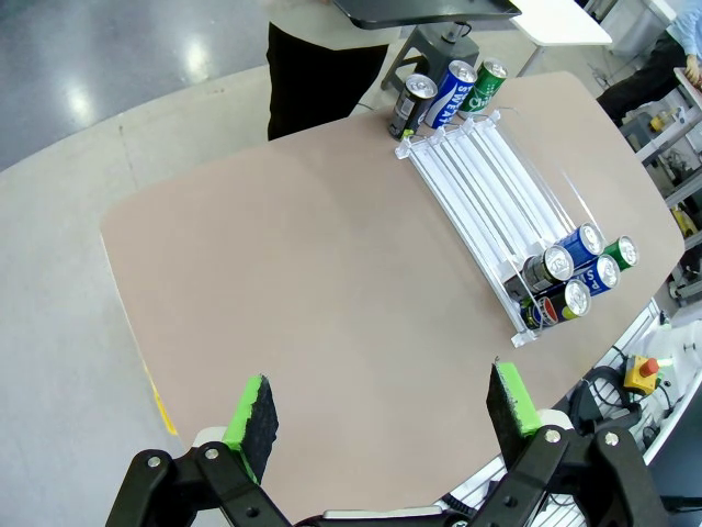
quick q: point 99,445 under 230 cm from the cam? Yes.
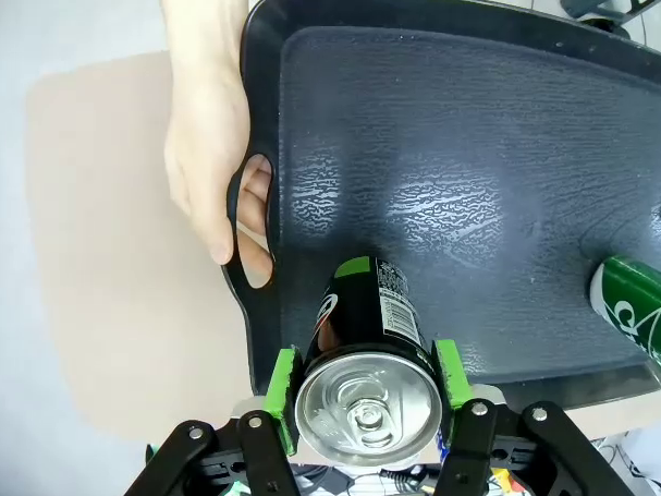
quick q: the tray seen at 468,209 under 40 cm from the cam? Yes.
